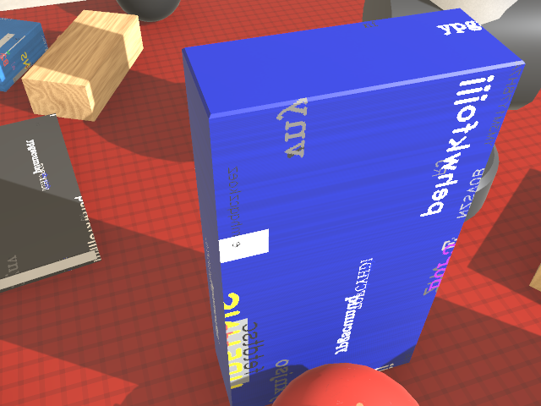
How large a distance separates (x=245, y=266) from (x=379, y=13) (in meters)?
0.177

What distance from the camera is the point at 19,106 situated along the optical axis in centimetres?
44.0

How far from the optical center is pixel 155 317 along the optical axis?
30.4 cm

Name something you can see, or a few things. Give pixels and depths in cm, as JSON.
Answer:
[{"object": "box", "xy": [337, 185], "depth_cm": 17.2}]

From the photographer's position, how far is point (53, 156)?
0.380 metres

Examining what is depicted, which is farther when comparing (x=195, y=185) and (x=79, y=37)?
(x=79, y=37)

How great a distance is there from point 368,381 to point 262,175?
0.338ft

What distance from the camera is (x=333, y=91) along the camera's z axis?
0.484 ft

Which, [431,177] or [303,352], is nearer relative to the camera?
[431,177]

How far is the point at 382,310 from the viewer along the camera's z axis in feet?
0.781

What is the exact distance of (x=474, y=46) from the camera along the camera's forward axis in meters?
0.165

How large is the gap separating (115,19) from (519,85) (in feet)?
1.116

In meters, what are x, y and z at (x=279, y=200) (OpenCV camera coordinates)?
(0.003, -0.001, 0.169)

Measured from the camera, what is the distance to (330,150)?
0.161m

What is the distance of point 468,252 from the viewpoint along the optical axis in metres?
0.340

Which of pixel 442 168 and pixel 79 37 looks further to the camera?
pixel 79 37

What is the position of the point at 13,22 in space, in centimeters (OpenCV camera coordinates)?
(-22.6, -15.9, 48.2)

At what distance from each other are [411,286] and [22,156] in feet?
0.926
